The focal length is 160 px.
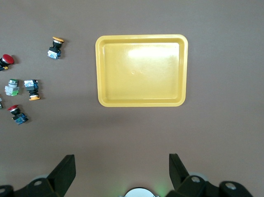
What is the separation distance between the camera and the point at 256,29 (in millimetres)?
570

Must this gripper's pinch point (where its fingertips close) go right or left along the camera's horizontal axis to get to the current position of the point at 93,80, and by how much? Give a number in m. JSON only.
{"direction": "left", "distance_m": 0.147}

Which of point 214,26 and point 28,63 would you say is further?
point 28,63

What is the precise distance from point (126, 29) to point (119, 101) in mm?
272

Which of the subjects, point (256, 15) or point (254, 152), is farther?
point (254, 152)

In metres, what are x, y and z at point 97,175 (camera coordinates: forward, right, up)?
(0.711, -0.159, -0.342)

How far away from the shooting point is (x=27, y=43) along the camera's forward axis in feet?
2.014

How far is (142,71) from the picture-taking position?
0.616m

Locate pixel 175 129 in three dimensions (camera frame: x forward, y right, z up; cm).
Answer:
(65.5, 17.6, -12.7)

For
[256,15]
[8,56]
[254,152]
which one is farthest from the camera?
[254,152]

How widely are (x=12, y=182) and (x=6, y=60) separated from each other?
0.559 m

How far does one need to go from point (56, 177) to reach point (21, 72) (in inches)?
26.57

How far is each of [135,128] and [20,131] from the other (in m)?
0.504

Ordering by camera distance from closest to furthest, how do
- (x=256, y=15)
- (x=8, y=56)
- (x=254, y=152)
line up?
(x=256, y=15) → (x=8, y=56) → (x=254, y=152)

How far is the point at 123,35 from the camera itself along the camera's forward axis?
57.7 cm

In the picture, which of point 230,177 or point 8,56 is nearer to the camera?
point 8,56

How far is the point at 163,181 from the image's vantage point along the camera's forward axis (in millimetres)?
704

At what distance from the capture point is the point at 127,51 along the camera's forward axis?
0.604 metres

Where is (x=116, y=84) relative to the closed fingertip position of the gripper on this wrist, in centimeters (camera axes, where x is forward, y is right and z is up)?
(46.6, -5.4, 11.7)

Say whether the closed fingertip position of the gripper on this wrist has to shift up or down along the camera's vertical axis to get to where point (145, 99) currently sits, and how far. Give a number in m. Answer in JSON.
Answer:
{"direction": "up", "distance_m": 0.057}

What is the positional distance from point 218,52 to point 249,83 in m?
0.173

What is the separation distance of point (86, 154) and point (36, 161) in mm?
235

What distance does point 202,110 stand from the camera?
2.084ft

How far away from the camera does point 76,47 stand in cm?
60.9

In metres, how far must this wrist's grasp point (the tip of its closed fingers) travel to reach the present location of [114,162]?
0.578

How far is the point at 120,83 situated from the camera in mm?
628

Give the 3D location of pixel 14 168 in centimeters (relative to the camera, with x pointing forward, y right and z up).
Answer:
(72.2, -54.2, -32.0)
